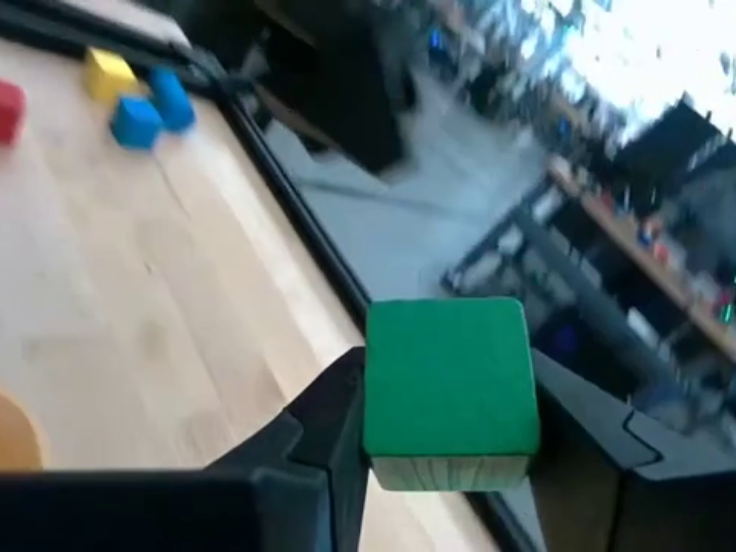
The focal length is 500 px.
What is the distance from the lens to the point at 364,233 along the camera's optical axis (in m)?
2.563

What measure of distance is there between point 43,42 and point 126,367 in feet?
1.096

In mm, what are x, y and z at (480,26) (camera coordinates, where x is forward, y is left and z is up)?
(4645, -1073, 2364)

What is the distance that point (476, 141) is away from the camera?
4.726 metres

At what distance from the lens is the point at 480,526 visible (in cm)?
37.2

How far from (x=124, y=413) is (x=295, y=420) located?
0.241m

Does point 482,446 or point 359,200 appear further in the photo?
point 359,200

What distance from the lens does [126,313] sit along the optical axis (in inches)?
12.50

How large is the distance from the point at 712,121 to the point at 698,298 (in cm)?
114.7

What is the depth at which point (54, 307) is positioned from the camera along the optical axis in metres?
0.291

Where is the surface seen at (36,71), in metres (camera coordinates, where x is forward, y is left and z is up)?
(0.428, 0.278, 0.172)

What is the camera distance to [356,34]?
15.9 cm

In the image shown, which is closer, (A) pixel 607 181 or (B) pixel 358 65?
(B) pixel 358 65

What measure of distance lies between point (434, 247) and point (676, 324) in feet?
4.407

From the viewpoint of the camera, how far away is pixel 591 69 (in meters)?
3.782

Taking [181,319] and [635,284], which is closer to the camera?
[181,319]

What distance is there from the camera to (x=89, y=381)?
0.273 meters

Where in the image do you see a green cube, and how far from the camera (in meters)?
(450, 390), 0.084 meters
